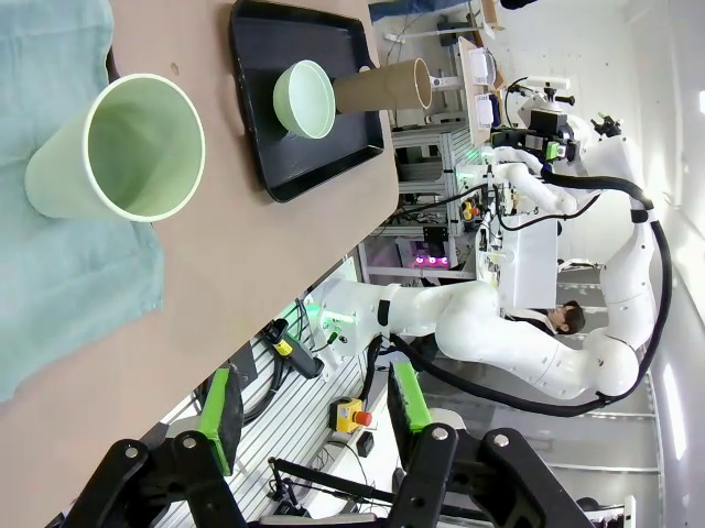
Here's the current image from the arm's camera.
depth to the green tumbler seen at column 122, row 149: 11 in
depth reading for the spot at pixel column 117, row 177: 11 in
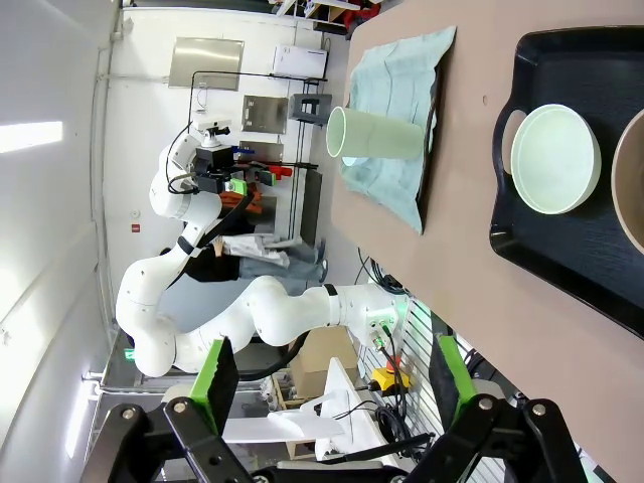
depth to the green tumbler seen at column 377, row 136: 23 in
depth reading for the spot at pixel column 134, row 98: 142 in
